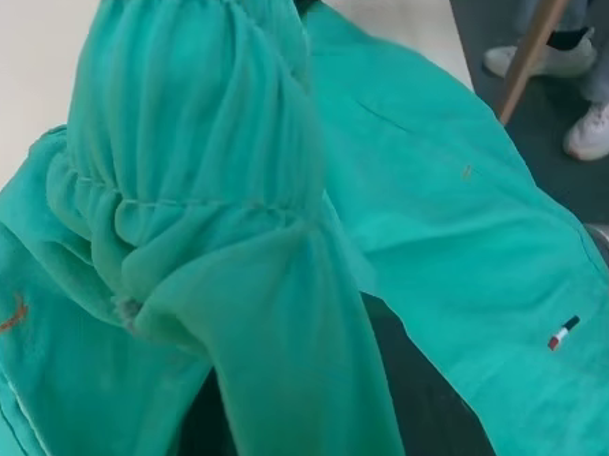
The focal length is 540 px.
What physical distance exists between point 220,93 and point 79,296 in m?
0.040

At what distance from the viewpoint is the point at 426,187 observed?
0.737ft

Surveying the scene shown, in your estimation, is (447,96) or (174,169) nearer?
(174,169)

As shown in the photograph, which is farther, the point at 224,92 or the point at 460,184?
the point at 460,184

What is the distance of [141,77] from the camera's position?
0.066 metres

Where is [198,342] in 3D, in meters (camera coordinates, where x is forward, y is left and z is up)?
(0.059, 0.012, -0.013)

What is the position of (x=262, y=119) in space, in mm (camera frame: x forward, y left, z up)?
(68, 5, 13)

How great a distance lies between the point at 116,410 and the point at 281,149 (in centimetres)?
5.8

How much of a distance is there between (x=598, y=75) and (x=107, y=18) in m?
1.447

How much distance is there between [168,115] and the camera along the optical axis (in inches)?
2.61

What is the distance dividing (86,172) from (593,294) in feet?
0.647

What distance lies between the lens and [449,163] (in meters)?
0.235

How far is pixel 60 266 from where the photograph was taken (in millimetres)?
81

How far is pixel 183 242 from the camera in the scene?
0.064 m

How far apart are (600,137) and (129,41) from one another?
4.880 ft

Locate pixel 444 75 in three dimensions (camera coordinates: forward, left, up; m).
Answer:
(0.275, -0.069, 0.075)

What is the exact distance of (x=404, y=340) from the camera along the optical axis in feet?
0.225

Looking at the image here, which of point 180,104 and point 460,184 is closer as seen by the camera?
point 180,104

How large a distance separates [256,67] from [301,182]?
0.60 inches

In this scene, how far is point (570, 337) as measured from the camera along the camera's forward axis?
195mm

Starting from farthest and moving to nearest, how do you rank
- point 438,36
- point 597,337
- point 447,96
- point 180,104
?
point 438,36 > point 447,96 > point 597,337 > point 180,104

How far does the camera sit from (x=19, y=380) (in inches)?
3.60

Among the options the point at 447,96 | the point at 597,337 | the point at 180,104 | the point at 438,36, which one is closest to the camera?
the point at 180,104
